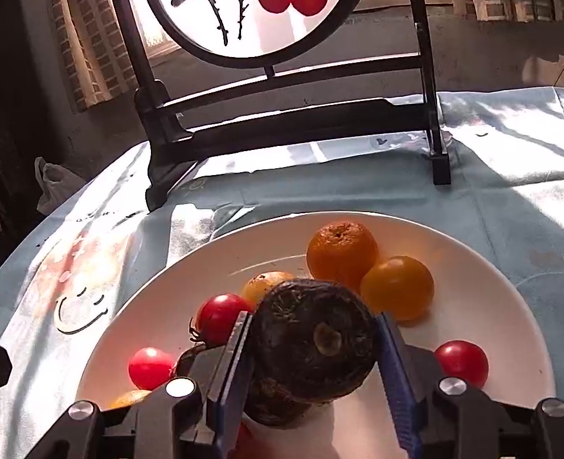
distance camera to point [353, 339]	4.2 in
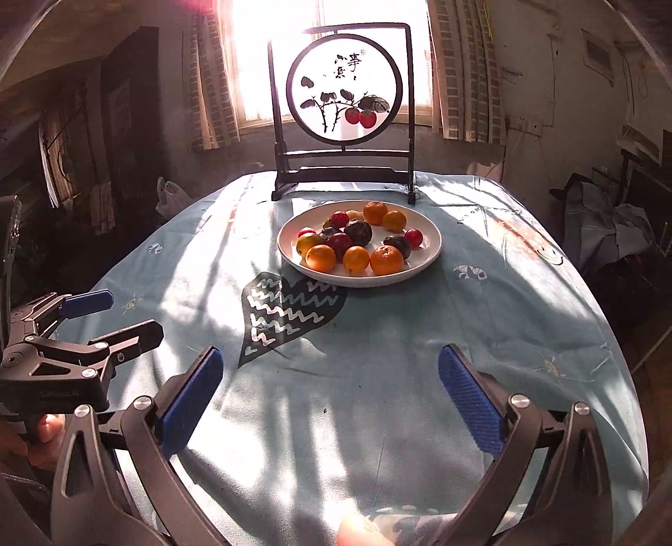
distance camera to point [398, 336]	10.5 in
